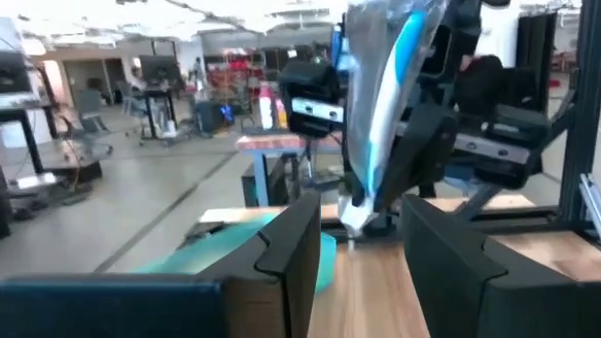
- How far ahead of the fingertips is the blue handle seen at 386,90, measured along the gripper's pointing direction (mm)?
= 20
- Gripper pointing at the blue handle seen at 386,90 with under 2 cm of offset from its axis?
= Nope
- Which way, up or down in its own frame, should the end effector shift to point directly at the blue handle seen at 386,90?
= up
